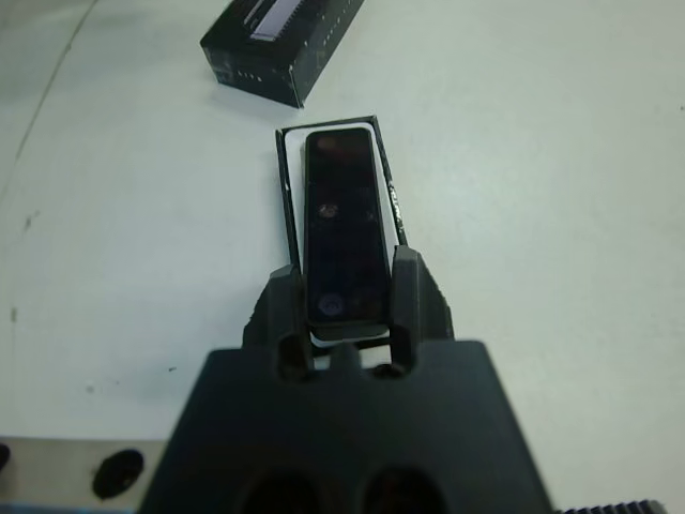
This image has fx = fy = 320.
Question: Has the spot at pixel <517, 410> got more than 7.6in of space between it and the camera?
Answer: No

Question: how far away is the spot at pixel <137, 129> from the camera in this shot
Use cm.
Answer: Around 17.7cm

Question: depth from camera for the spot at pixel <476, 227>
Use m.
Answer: Around 0.158m

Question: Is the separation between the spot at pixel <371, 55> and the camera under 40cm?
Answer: Yes

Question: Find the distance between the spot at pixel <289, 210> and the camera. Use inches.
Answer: Around 5.4in

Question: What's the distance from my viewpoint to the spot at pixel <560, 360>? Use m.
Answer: Around 0.139m

